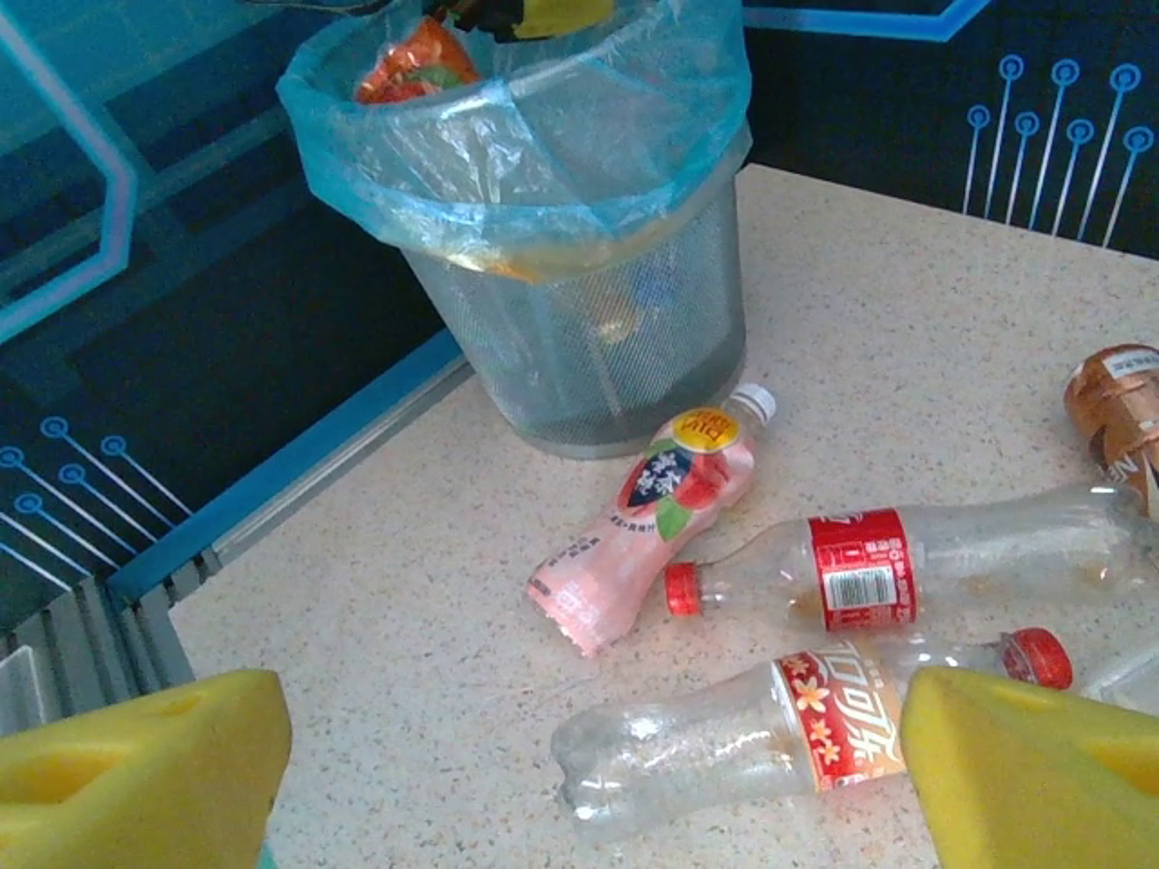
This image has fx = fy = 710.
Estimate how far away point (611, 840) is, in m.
0.36
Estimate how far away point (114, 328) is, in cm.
54.0
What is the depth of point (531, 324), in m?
0.44
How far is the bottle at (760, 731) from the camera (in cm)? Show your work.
True size ≈ 24.1 cm
Edge pixels: (563, 781), (1065, 655)
Size in the image = √((1065 - 563)² + (781 - 655)²) = 518 px
Depth = focal length × true size / size in the image = 710 × 24.1 / 518 = 33.0 cm
